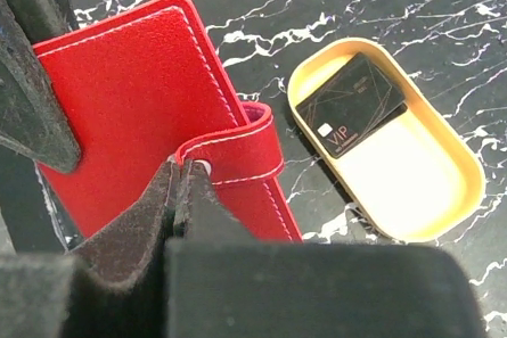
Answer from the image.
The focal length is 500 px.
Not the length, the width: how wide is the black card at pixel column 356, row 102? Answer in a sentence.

The breadth of the black card at pixel column 356, row 102 is about 8.6 centimeters.

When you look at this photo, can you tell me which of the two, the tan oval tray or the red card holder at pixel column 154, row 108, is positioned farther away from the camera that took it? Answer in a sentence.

Between the tan oval tray and the red card holder at pixel column 154, row 108, the object deeper in the scene is the tan oval tray.

